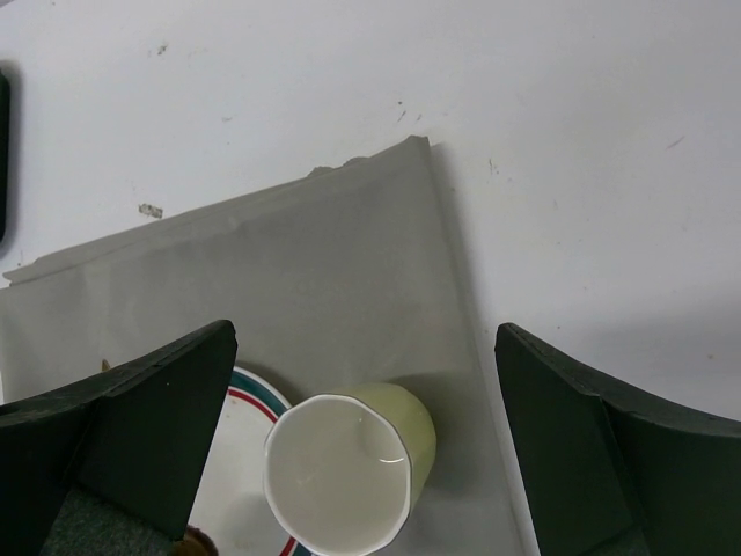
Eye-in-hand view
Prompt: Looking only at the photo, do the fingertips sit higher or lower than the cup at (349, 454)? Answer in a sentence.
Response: In the photo, the fingertips appear higher than the cup at (349, 454).

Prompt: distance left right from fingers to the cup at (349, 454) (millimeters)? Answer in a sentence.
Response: I need to move sideways to line up with the cup at (349, 454), and the move is 16 millimeters left.

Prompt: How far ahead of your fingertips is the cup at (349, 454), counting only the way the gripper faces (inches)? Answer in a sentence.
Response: Moving straight along its axis, the tool tip reaches the level of the cup at (349, 454) after 1.0 inches.

